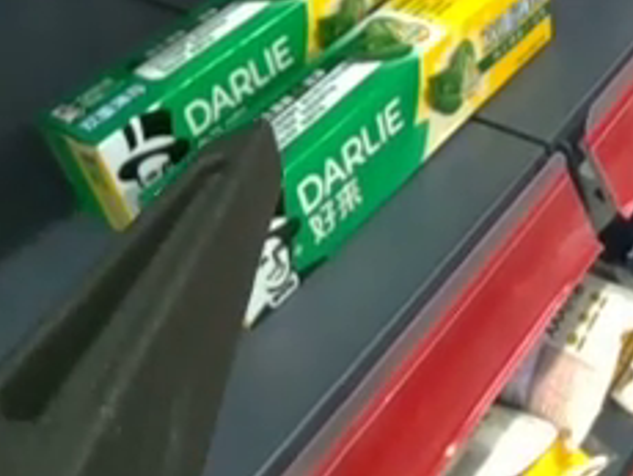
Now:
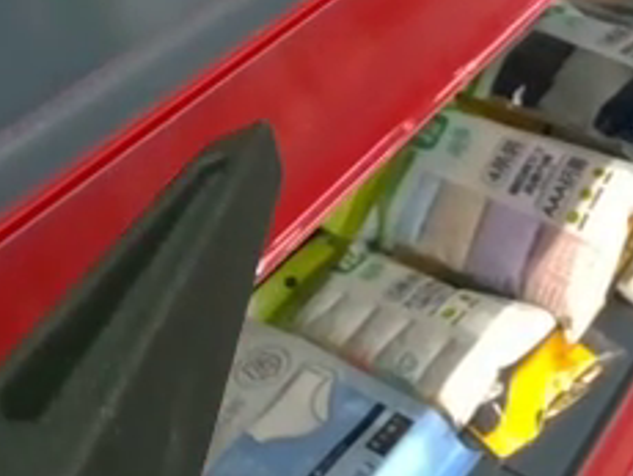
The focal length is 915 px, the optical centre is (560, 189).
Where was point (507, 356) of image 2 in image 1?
[516, 466]
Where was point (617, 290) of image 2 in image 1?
[612, 398]
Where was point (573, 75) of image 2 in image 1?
hidden
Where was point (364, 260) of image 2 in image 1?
hidden
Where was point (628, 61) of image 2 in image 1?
hidden
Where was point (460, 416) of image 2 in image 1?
out of view
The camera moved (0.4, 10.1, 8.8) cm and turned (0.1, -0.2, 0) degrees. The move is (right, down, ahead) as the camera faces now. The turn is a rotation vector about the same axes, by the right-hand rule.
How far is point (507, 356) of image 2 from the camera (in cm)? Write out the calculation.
Same point in image 1: (516, 466)
Lens distortion: small
Without the rotation = (516, 466) rotated by (-0.1, 0.2, 0) degrees = (519, 468)
Shift in y = 468 - 356 = 112 px
Pixels from centre = 468 - 189 = 279 px
Depth = (focal length * move down - pixels from centre * move ahead) / shift = (915 * 10.1 - 279 * 8.8) / 112 = (9241.5 - 2455.2) / 112 = 6786.3 / 112 = 60.6 cm
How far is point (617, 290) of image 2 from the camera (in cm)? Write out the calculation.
Same point in image 1: (612, 398)
Lens distortion: small
Without the rotation = (612, 398) rotated by (-0.1, 0.2, 0) degrees = (615, 400)
Shift in y = 400 - 290 = 110 px
Pixels from centre = 400 - 189 = 211 px
Depth = (focal length * move down - pixels from centre * move ahead) / shift = (915 * 10.1 - 211 * 8.8) / 110 = (9241.5 - 1856.8) / 110 = 7384.7 / 110 = 67.1 cm
